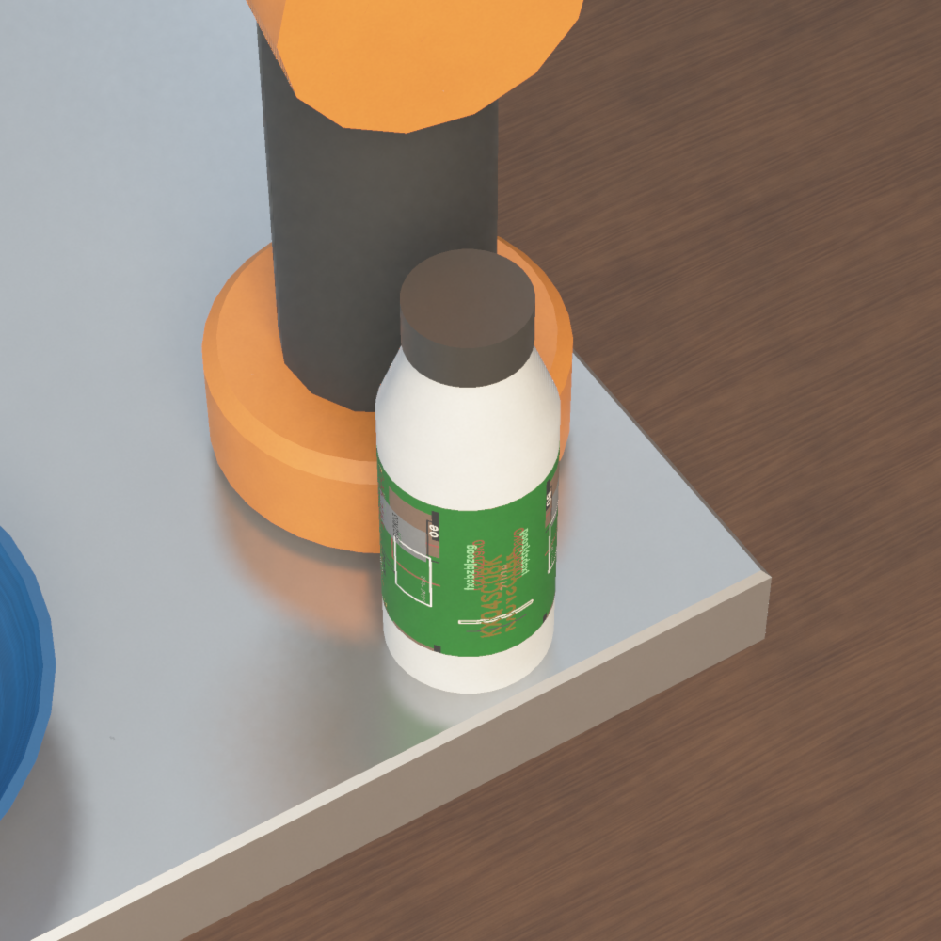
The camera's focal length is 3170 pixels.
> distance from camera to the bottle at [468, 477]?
714 millimetres.
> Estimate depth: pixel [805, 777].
1772 millimetres.
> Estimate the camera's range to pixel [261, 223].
880 millimetres.
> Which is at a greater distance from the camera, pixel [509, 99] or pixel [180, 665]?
Pixel [509, 99].
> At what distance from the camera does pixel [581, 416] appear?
834 millimetres.
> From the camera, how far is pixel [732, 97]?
2127 millimetres.
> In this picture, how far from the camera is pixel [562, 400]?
802 millimetres.
